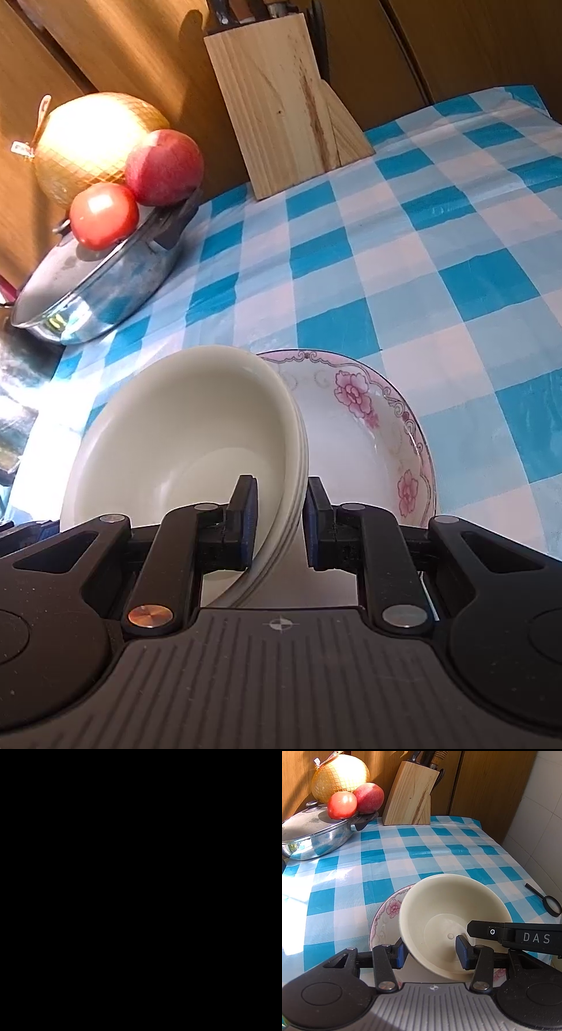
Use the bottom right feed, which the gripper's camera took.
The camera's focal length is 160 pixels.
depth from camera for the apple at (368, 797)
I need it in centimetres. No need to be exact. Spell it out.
thirty-two centimetres
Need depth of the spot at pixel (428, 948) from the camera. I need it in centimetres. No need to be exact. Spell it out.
fifteen centimetres
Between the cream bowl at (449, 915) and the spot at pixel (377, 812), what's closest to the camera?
the cream bowl at (449, 915)
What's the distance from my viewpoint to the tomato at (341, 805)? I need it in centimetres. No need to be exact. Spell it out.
twenty-seven centimetres
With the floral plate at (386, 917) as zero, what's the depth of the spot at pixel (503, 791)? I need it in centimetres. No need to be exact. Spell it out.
thirty-five centimetres
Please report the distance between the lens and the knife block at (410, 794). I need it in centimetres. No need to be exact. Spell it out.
forty-three centimetres
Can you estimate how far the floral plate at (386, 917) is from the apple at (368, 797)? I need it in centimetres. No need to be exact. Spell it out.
twenty-nine centimetres
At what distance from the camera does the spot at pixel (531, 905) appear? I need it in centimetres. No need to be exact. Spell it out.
thirty-one centimetres
